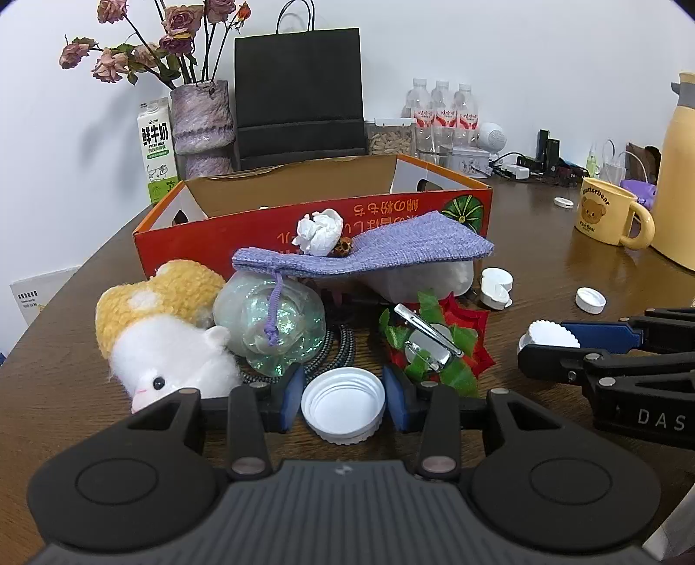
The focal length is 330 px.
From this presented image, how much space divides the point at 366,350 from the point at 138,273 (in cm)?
28.5

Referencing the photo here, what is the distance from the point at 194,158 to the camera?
22.69 inches

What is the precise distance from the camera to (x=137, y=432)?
0.201 feet

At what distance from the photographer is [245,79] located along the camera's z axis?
20.28 inches

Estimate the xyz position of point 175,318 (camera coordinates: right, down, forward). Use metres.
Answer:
(-0.096, 0.016, 0.165)

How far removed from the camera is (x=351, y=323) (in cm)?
22.1

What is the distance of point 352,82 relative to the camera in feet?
1.779

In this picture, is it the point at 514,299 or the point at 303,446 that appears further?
the point at 514,299

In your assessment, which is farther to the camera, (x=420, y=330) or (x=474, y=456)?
(x=420, y=330)

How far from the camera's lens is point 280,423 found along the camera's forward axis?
99 millimetres

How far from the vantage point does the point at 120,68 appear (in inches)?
14.54

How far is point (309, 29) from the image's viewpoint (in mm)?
557

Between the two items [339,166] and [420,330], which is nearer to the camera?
[420,330]

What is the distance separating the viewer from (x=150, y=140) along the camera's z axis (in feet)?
1.776

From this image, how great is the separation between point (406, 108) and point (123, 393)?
75.6cm

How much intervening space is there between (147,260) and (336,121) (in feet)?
1.625

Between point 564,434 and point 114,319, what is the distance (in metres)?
0.209

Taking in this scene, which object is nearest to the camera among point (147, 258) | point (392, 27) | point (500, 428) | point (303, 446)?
point (500, 428)

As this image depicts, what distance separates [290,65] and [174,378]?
0.613 m

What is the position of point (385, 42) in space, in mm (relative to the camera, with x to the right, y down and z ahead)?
(94, -579, 593)

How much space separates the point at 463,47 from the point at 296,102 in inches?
18.29

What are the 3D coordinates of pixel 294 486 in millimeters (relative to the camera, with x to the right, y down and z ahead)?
(-10, 37, 53)

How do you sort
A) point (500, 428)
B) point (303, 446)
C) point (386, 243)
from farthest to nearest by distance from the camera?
1. point (386, 243)
2. point (303, 446)
3. point (500, 428)
